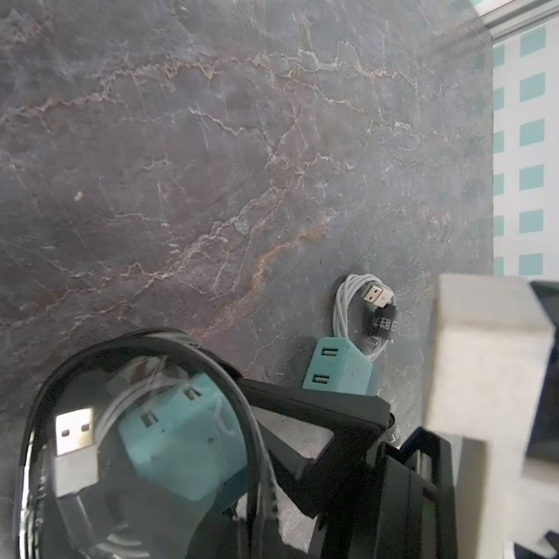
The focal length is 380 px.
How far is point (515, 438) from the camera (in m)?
0.079
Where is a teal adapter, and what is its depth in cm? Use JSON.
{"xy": [340, 368], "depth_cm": 23.1}
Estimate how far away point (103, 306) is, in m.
0.151
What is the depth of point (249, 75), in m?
0.205
